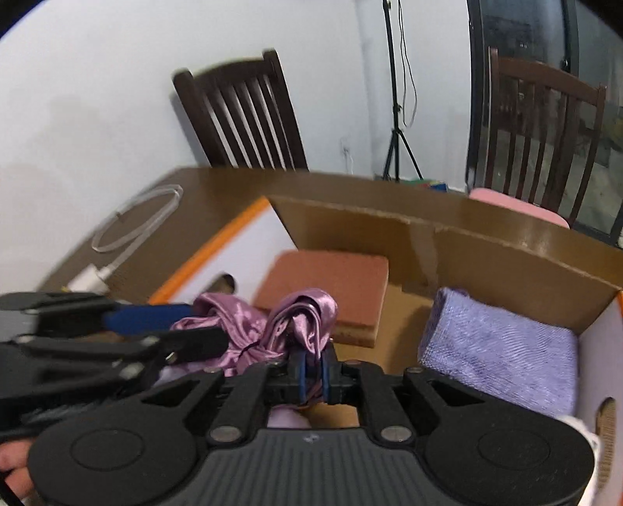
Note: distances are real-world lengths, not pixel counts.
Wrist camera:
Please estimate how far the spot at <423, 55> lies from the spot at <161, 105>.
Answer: ~131.6 cm
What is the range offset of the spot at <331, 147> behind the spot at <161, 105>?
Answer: ~73.5 cm
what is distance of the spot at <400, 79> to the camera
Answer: ~122.2 cm
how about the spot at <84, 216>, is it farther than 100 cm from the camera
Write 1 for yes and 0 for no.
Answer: 0
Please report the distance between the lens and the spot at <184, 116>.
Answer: ~58.5 cm
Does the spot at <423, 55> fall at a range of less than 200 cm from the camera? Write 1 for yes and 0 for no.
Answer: 1
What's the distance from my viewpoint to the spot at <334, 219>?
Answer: ~24.0 cm
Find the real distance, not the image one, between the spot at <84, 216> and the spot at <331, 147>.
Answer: ~109.2 cm
